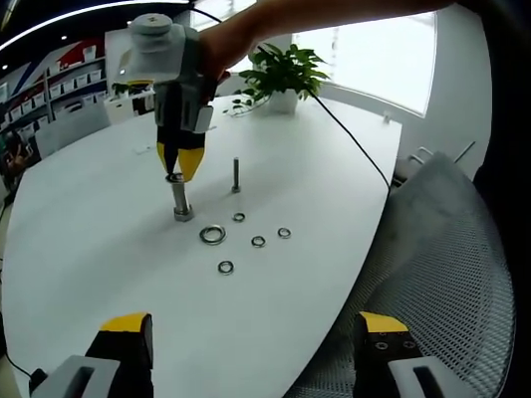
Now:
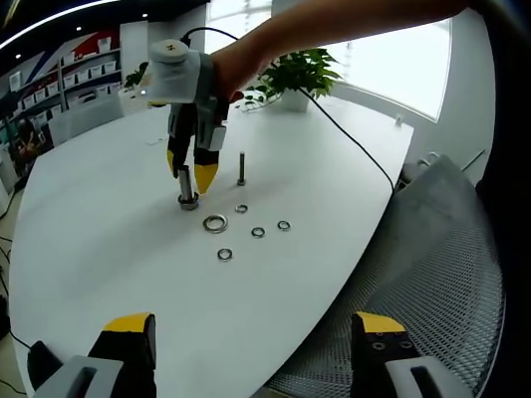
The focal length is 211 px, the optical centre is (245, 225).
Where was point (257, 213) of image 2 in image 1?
[255, 221]
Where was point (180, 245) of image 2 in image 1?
[178, 259]
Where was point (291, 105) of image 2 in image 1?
[279, 108]
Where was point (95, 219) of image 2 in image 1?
[86, 234]
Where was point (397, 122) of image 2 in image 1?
[384, 120]
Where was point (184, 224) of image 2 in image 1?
[181, 236]
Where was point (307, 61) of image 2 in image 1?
[294, 62]
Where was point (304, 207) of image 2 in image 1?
[302, 212]
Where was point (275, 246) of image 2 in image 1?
[276, 255]
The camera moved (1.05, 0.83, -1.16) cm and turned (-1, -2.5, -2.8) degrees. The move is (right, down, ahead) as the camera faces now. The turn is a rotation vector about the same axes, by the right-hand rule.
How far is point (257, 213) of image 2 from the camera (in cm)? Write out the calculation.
Same point in image 1: (255, 221)
Lens distortion: small
Without the rotation = (255, 221) rotated by (1, 2.5, 2.8) degrees = (265, 218)
Shift in x = 265 - 257 = 8 px, too small to triangulate
Depth ~ 31.8 cm
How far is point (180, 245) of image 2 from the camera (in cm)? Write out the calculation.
Same point in image 1: (178, 259)
Lens distortion: small
Without the rotation = (178, 259) rotated by (1, 2.5, 2.8) degrees = (187, 252)
Shift in x = 187 - 180 = 7 px, too small to triangulate
Depth ~ 26.5 cm
